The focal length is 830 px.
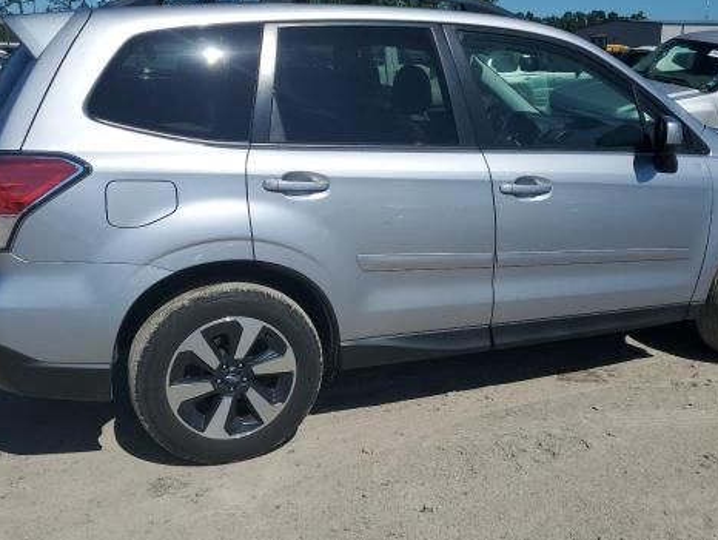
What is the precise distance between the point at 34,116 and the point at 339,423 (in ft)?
6.02

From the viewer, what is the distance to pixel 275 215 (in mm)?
3197

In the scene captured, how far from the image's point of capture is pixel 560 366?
4.46 m

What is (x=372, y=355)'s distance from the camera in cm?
355

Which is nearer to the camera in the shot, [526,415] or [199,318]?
[199,318]

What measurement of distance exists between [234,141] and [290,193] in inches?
11.5

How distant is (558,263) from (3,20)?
8.48 ft

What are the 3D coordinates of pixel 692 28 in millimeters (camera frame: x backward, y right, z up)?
(-36024, 14906, 10779)

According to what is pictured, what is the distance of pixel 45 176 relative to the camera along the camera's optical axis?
2.97 m

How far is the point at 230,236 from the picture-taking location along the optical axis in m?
3.14

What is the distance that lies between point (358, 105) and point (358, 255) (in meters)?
0.63

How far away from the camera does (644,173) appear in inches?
151

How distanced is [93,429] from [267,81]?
5.74 ft

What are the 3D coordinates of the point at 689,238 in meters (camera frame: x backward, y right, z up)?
(-4.00, 1.63, 0.16)

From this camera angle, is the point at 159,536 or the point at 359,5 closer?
the point at 159,536

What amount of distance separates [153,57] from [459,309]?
163cm

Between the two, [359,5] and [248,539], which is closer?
[248,539]

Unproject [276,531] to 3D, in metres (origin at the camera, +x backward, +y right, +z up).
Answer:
(-2.99, -0.29, -0.93)

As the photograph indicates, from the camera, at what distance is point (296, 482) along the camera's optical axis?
331 centimetres

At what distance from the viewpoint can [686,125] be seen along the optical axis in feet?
13.1

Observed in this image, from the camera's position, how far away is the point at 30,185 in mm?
2969
